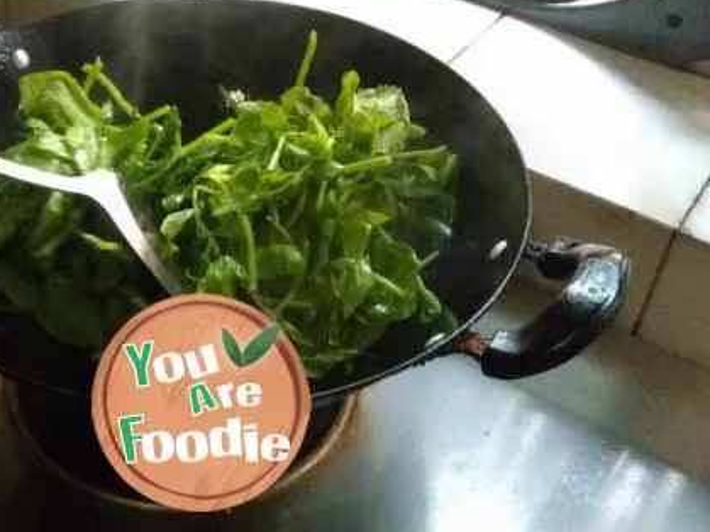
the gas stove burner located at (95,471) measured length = 16.5 centimeters.
